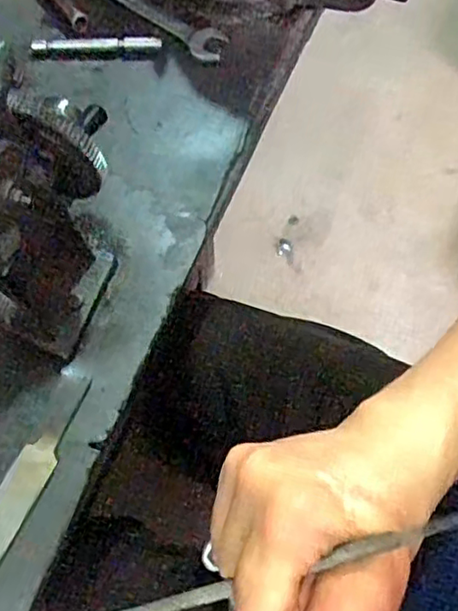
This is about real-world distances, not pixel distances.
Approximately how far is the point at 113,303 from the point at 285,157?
0.788 m

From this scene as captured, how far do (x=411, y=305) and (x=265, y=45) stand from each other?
678mm

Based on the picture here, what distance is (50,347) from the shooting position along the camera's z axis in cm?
41.3

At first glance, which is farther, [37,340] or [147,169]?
[147,169]

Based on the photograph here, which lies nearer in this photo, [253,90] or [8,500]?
[8,500]

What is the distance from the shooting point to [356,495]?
0.228 meters

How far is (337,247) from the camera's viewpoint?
3.770ft

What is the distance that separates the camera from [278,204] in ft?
3.767

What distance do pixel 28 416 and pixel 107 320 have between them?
0.083m

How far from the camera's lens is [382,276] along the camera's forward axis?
1.137m

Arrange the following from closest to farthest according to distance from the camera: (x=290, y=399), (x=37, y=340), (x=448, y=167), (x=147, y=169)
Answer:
(x=37, y=340), (x=147, y=169), (x=290, y=399), (x=448, y=167)

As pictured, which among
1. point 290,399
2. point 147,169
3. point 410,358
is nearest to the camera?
point 147,169

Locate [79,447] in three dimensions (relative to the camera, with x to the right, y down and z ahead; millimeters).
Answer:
(-95, 90, 388)

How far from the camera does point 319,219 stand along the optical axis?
3.802ft

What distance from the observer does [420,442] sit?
27.1cm

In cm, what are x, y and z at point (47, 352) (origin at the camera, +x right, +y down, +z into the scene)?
(-12.2, 3.2, 41.1)

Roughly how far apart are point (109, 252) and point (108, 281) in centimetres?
2.3

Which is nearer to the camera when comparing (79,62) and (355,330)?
(79,62)

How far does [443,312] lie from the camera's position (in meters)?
1.112

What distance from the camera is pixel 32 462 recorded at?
0.375m

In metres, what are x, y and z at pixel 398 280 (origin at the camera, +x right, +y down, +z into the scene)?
(0.307, -0.045, 1.135)

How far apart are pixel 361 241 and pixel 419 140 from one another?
226 mm

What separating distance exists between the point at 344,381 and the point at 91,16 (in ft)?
1.299
